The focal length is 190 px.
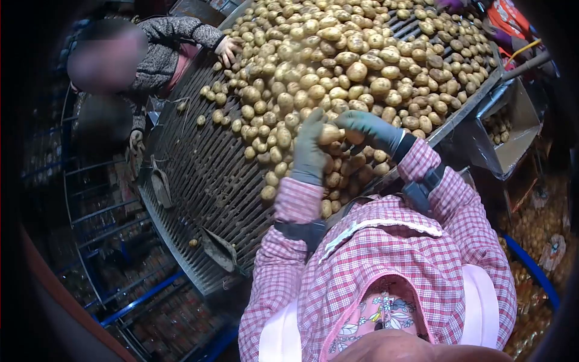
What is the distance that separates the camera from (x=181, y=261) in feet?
3.481

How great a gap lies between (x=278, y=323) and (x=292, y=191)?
24.2cm

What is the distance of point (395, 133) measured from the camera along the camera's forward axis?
332 mm

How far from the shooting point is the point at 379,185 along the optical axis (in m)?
0.510

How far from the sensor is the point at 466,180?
0.533 metres

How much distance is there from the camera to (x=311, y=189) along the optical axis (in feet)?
1.204

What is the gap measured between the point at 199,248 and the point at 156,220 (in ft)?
1.645

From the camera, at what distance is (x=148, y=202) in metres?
1.081

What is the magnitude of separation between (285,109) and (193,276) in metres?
1.234

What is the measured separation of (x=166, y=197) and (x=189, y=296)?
3.388 m

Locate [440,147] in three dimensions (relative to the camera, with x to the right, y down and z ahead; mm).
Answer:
(1058, -336, 1068)

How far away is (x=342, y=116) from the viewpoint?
397 millimetres

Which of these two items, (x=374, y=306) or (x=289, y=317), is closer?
(x=374, y=306)

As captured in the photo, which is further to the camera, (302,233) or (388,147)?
(302,233)

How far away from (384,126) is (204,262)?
1162 millimetres

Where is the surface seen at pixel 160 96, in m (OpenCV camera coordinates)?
(-1.298, -0.888, 1.180)

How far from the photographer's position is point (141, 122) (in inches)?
27.50

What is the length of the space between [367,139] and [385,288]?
316 millimetres

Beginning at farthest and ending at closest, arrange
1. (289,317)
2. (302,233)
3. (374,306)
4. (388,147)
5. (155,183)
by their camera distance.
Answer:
(155,183) > (302,233) > (388,147) > (289,317) > (374,306)

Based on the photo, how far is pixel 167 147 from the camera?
0.854 meters

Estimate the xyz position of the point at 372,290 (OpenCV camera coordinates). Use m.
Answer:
(0.083, 0.113, 0.181)

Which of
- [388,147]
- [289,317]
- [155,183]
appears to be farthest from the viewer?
[155,183]

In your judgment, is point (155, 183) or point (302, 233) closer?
point (302, 233)
